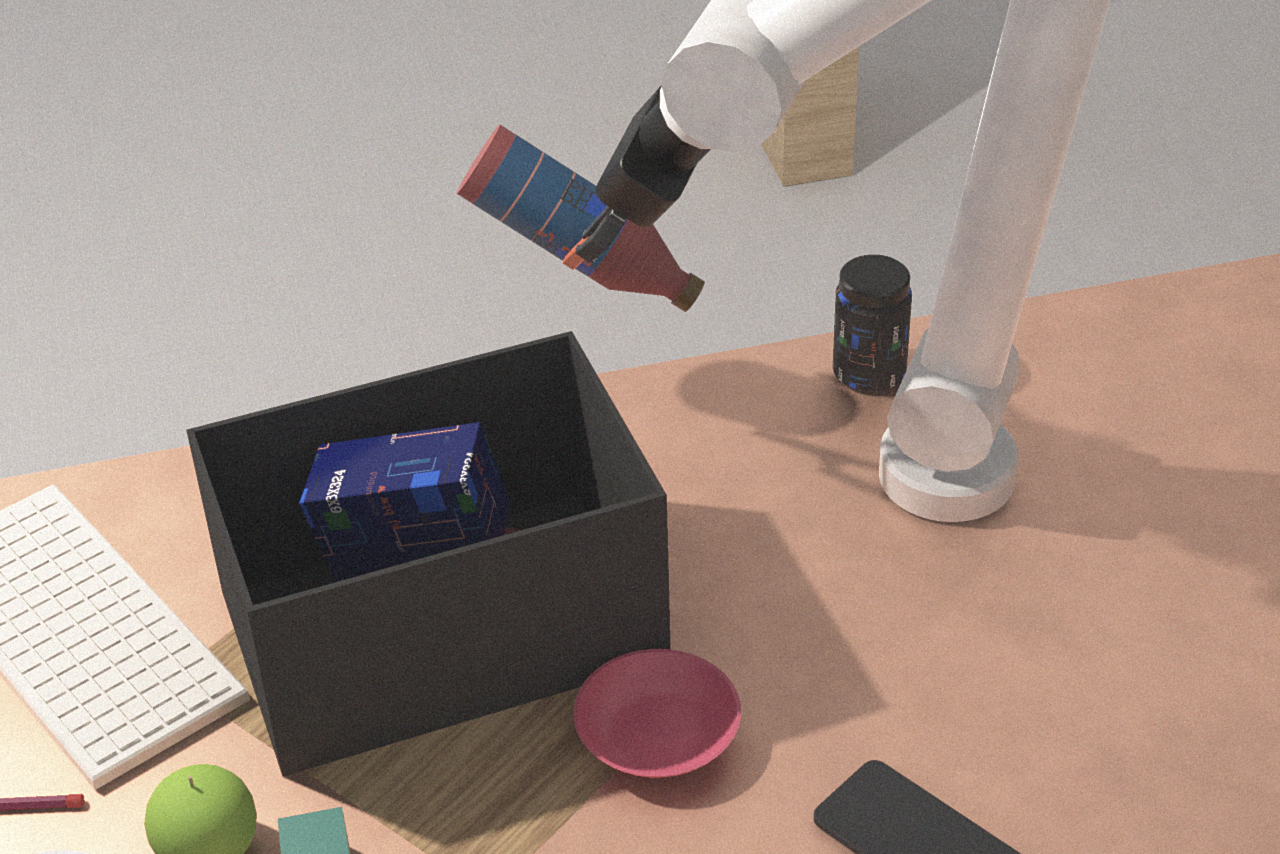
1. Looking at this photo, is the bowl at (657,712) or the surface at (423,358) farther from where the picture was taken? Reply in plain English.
Comparing the surface at (423,358) and the bowl at (657,712), the more distant object is the surface at (423,358).
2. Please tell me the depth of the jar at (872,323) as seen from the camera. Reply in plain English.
The jar at (872,323) is at a depth of 1.78 meters.
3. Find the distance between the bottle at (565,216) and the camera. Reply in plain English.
Seen from the camera, the bottle at (565,216) lies at a depth of 1.69 meters.
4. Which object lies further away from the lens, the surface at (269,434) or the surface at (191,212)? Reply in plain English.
Between the surface at (269,434) and the surface at (191,212), the object deeper in the scene is the surface at (191,212).
